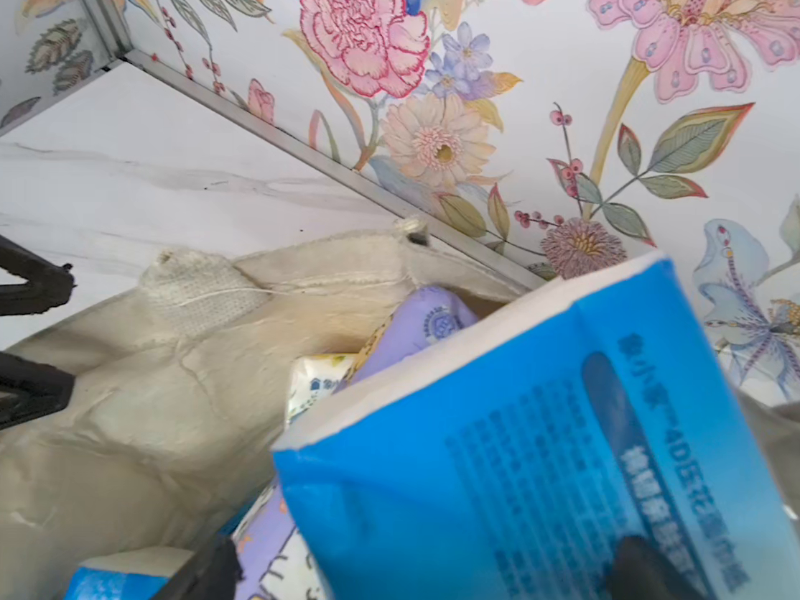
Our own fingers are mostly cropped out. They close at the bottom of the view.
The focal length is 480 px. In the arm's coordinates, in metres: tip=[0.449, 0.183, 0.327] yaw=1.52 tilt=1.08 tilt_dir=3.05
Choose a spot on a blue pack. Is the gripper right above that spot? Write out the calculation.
Blue pack: at (495, 478)
Spot straight below the gripper: (427, 568)
Error right in the image ~ 0.011 m
Error up in the image ~ 0.011 m
Image right, in the arm's axes = (cos(yaw), sin(yaw)) = (cos(1.52), sin(1.52)) = (0.051, 0.999)
Image up, in the arm's axes = (-sin(yaw), cos(yaw)) = (-0.999, 0.051)
Move = error right * image right + error up * image up = 0.011 * (0.051, 0.999) + 0.011 * (-0.999, 0.051) = (-0.010, 0.012) m
New position = tip + move = (0.449, 0.183) + (-0.010, 0.012) = (0.439, 0.195) m
Length of the move = sqrt((-0.010)**2 + 0.012**2) = 0.016 m
Lined up (within 0.02 m)? 0.016 < 0.02, so yes
